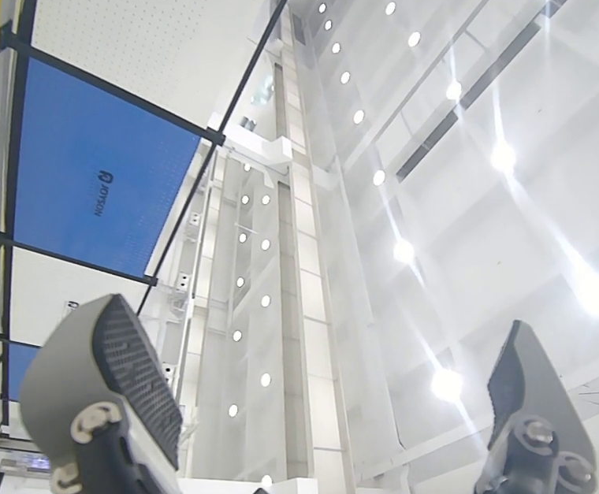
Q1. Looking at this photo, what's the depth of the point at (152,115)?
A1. ~236 cm

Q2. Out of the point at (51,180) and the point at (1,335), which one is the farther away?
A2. the point at (1,335)

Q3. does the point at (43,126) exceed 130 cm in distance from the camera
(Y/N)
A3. Y

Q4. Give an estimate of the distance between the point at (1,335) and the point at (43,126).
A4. ~249 cm

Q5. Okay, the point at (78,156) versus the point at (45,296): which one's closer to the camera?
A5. the point at (78,156)

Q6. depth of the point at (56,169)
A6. ~255 cm

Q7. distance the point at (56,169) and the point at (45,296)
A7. ~139 cm

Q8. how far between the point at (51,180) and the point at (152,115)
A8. ~88 cm

